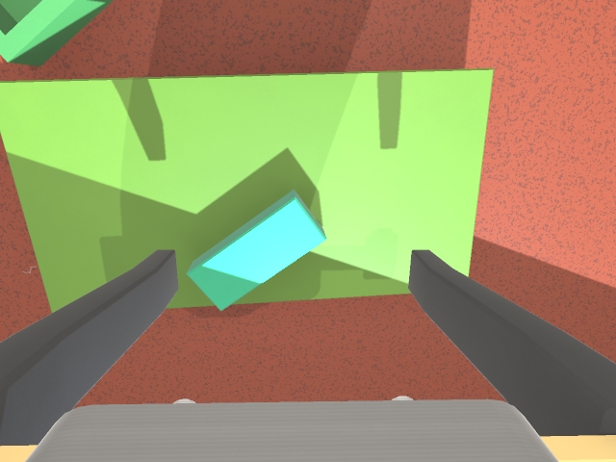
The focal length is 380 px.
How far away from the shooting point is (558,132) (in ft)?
0.727

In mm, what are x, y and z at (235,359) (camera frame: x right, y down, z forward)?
(-49, 86, 256)

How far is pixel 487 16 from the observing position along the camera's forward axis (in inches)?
7.83

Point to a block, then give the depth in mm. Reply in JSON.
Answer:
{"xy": [257, 250], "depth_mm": 181}

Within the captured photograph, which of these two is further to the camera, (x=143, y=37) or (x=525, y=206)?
(x=525, y=206)

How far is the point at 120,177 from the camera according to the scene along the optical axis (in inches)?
7.15

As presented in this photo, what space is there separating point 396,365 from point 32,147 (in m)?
0.247

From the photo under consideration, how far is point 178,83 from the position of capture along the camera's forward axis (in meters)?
0.170

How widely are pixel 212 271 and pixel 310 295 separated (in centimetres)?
5.6

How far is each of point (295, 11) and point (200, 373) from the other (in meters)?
0.227

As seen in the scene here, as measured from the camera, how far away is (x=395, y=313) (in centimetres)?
25.4

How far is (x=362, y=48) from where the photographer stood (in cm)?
19.9

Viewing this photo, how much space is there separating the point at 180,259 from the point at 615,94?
25.8 cm

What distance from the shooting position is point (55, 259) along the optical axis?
0.631 feet

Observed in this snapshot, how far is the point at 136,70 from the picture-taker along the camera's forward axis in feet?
0.639

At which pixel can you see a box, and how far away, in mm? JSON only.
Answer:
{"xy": [239, 160], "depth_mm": 183}

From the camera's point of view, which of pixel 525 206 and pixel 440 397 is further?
pixel 440 397

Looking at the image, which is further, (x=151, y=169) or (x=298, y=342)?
(x=298, y=342)

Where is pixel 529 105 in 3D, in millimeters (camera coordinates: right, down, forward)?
(125, -71, 215)
